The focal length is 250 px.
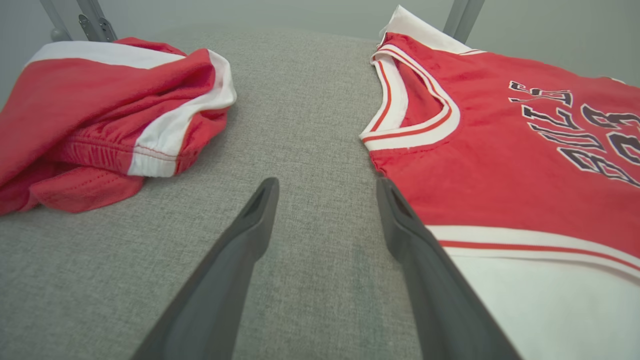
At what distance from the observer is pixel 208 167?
16.3 cm

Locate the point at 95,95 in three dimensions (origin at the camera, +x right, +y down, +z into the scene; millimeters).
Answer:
(-134, -46, 139)

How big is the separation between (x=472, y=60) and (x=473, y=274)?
0.871ft

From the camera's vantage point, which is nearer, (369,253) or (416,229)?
(416,229)

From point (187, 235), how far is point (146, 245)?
0.071 feet

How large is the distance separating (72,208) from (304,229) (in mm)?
136

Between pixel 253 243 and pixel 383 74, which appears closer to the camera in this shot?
pixel 253 243

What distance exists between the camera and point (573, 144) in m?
0.192

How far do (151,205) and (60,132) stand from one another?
6.0 centimetres

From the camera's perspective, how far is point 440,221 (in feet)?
0.460

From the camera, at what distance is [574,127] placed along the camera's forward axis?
8.21 inches

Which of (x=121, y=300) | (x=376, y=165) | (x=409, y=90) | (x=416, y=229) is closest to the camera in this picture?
(x=416, y=229)

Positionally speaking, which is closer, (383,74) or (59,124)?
(59,124)

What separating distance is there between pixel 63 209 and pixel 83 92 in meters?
0.071

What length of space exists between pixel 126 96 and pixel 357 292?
17.0 cm

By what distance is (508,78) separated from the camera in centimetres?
26.4

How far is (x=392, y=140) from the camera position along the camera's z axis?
17.5cm

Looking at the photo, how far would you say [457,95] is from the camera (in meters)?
0.230

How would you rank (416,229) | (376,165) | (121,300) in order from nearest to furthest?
(416,229), (121,300), (376,165)

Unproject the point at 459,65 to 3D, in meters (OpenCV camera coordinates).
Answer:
(0.155, -0.121, 0.269)

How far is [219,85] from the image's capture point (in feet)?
0.581

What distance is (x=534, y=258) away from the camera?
0.133 meters

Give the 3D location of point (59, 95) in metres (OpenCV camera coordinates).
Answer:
(-0.160, -0.048, 0.140)
